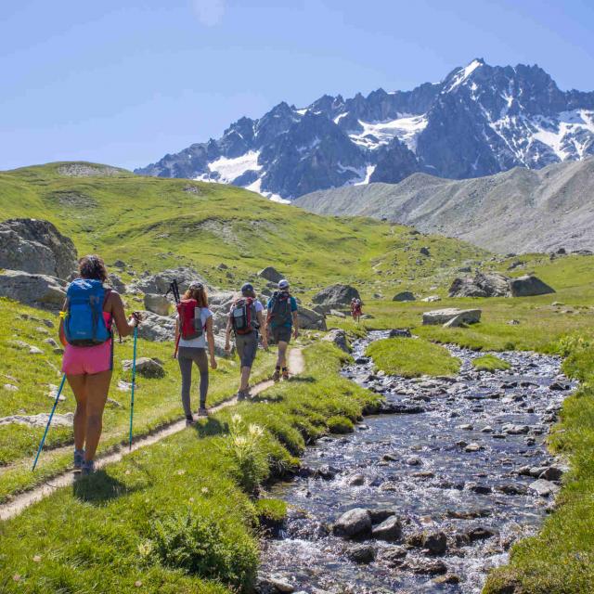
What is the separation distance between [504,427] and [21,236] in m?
32.8

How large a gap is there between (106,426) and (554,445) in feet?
44.5

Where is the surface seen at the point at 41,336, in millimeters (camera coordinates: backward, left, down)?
(-23281, 11188, 1726)

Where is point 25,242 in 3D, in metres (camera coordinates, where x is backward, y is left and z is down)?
(-34.56, 17.63, -3.53)

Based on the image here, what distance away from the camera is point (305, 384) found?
77.4ft

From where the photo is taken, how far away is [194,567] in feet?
29.3

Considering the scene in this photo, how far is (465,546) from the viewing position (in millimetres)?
10703

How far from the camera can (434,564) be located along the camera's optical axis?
32.8 ft

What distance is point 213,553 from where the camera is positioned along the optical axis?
916 cm

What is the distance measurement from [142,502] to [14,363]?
11.8 meters

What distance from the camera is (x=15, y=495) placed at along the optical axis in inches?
404

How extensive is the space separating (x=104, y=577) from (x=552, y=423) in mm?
16690

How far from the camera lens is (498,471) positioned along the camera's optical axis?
14.8 meters

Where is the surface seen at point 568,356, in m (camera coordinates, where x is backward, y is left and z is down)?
(-33.12, -16.90, 3.73)

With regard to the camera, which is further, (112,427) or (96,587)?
(112,427)

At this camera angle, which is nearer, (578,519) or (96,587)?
(96,587)

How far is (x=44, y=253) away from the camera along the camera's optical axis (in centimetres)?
3550

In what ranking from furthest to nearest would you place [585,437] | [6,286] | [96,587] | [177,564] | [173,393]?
[6,286] > [173,393] > [585,437] > [177,564] > [96,587]

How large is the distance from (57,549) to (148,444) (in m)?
6.64

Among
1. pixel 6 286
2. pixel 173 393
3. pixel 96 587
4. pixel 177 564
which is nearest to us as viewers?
pixel 96 587

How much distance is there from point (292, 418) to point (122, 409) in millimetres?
5812

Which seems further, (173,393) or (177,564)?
(173,393)

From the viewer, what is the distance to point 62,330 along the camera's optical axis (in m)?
10.6
